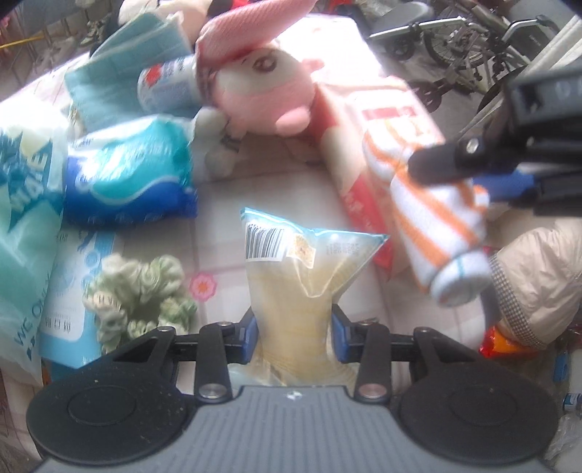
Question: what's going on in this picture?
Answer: a black gripper is holding a yellowish packet over a light surface scattered with colourful packages, a pink and white plush toy and other odds and ends, with speckled light across the scene.

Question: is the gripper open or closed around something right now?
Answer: closed around a packet

Question: Can you tell how far the spot at [195, 87] is from the camera in centimeters? Leave out the unit.
Answer: 20.2

Question: Quick one: depth of the pale blue packet seen at [69, 302] in centimeters? Leave out the unit.
Answer: 16.1

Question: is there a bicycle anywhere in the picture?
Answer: yes, part of one shows in the background at the top right.

Question: Tell me the distance between the camera and the spot at [169, 142]. Give it in centimeters. Leave out the unit.
Answer: 18.7

